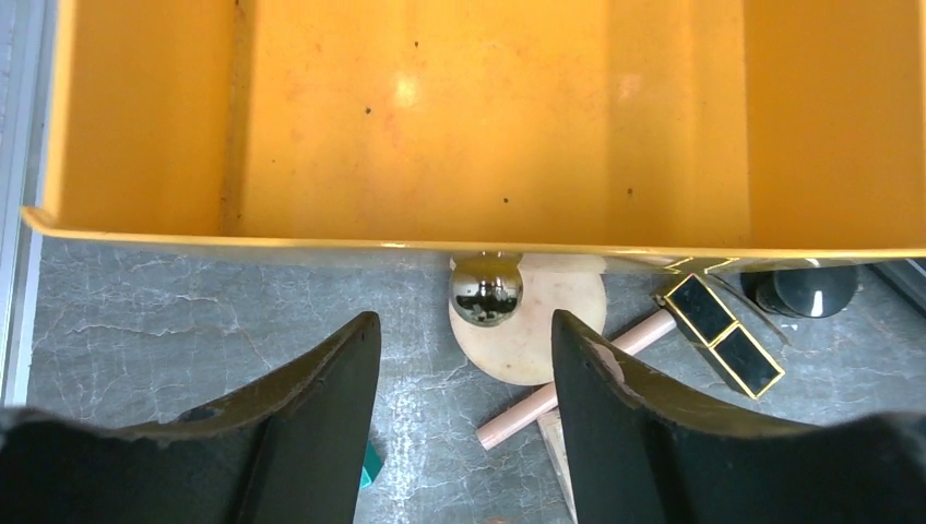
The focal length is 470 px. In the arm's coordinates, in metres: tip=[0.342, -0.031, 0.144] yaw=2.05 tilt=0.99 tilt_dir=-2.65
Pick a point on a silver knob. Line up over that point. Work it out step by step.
Silver knob: at (486, 288)
Going straight down, the gripper lands at: (464, 322)
Error right in the picture ≈ 0.007 m
Error up in the picture ≈ 0.010 m
Picture right, in the arm's axes = (cos(yaw), sin(yaw)) = (cos(2.05), sin(2.05)) = (-0.461, 0.887)
Picture up, in the arm's axes = (-sin(yaw), cos(yaw)) = (-0.887, -0.461)
Move = error right × picture right + error up × picture up = 0.007 × (-0.461, 0.887) + 0.010 × (-0.887, -0.461) = (-0.012, 0.002) m
Target = tip + move = (0.342, -0.031) + (-0.012, 0.002) = (0.330, -0.029) m
Distance to move = √((-0.012)² + 0.002²) = 0.012 m
Lined up before the move (within 0.02 m)? 0.012 < 0.02, so yes
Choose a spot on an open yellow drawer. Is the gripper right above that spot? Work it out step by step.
Open yellow drawer: at (481, 120)
Going straight down, the gripper lands at: (464, 322)
Error right in the picture ≈ 0.007 m
Error up in the picture ≈ 0.078 m
Picture right, in the arm's axes = (cos(yaw), sin(yaw)) = (cos(2.05), sin(2.05)) = (-0.461, 0.887)
Picture up, in the arm's axes = (-sin(yaw), cos(yaw)) = (-0.887, -0.461)
Move = error right × picture right + error up × picture up = 0.007 × (-0.461, 0.887) + 0.078 × (-0.887, -0.461) = (-0.072, -0.030) m
Target = tip + move = (0.342, -0.031) + (-0.072, -0.030) = (0.270, -0.061) m
Distance to move = √((-0.072)² + (-0.030)²) = 0.078 m
Lined up (within 0.02 m)? 0.078 ≥ 0.02, so no
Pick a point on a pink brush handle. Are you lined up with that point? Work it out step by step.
Pink brush handle: at (522, 415)
Going straight down, the gripper lands at: (464, 322)
Error right in the picture ≈ 0.027 m
Error up in the picture ≈ -0.054 m
Picture right, in the arm's axes = (cos(yaw), sin(yaw)) = (cos(2.05), sin(2.05)) = (-0.461, 0.887)
Picture up, in the arm's axes = (-sin(yaw), cos(yaw)) = (-0.887, -0.461)
Move = error right × picture right + error up × picture up = 0.027 × (-0.461, 0.887) + (-0.054) × (-0.887, -0.461) = (0.035, 0.049) m
Target = tip + move = (0.342, -0.031) + (0.035, 0.049) = (0.377, 0.018) m
Distance to move = √(0.035² + 0.049²) = 0.060 m
Lined up (within 0.02 m)? 0.060 ≥ 0.02, so no
